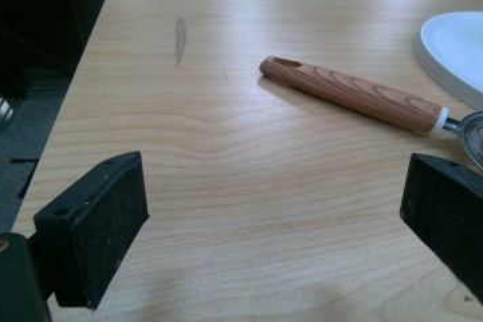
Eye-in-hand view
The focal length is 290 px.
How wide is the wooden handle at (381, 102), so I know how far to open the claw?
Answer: 1.9 centimeters
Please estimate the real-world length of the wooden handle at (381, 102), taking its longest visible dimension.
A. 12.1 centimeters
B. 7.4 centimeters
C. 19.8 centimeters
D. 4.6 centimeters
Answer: A. 12.1 centimeters
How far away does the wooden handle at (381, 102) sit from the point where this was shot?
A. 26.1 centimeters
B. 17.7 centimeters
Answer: B. 17.7 centimeters
